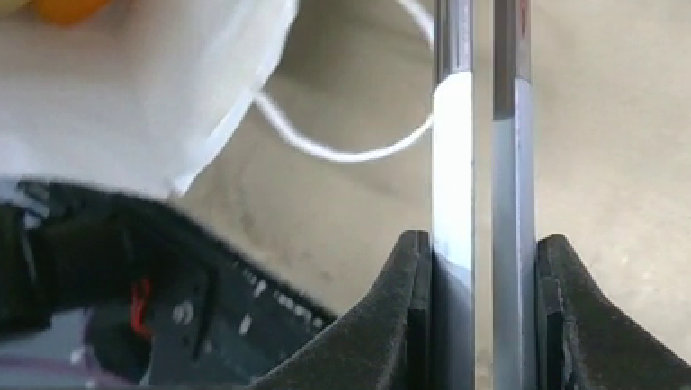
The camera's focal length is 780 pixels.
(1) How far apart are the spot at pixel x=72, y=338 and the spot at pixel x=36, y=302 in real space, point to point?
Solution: 15.6 cm or so.
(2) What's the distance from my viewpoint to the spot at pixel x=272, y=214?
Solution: Estimated at 49.9 cm.
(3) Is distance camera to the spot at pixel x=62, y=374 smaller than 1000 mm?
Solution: Yes
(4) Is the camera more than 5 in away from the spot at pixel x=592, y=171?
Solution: Yes
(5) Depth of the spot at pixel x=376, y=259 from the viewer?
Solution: It's about 44.2 cm away.
